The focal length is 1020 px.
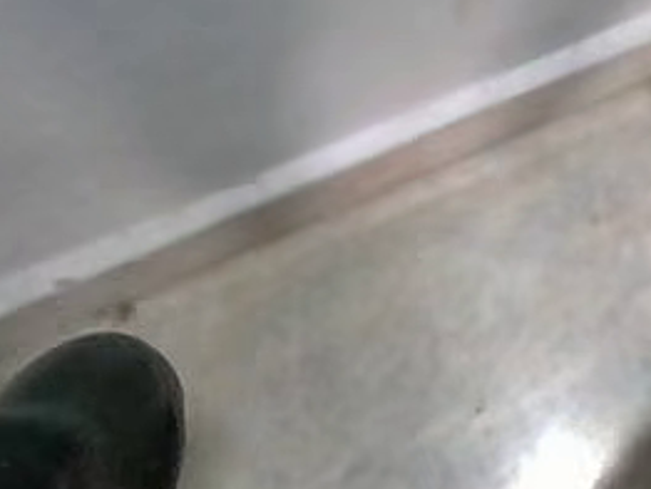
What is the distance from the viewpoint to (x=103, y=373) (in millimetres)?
92

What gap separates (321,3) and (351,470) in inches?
13.15

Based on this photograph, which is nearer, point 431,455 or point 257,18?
point 257,18

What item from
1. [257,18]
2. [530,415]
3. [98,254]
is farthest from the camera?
[530,415]

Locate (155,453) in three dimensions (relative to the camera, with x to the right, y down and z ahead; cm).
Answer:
(-1.5, 1.9, 9.4)

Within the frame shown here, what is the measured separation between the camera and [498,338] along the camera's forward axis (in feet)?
2.138

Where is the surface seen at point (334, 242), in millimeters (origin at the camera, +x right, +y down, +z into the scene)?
(7, -1, 667)

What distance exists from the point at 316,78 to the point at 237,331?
0.233 metres

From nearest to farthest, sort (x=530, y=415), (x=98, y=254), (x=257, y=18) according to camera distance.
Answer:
(x=257, y=18), (x=98, y=254), (x=530, y=415)

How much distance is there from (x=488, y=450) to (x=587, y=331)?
0.102 metres

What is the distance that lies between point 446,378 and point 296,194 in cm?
15.9

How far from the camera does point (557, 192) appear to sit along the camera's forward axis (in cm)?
66.9

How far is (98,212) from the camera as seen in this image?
0.513m

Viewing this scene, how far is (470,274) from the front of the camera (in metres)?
0.660

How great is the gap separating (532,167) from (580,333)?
0.116 m

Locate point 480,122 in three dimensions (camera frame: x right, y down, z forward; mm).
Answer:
(94, -73, 610)

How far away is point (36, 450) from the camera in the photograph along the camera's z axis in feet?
0.242

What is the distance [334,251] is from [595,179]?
18.1cm

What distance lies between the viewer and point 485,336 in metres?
0.652

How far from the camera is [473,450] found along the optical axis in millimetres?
638

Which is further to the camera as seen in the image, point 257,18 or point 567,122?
point 567,122

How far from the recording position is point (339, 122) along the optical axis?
0.536 meters
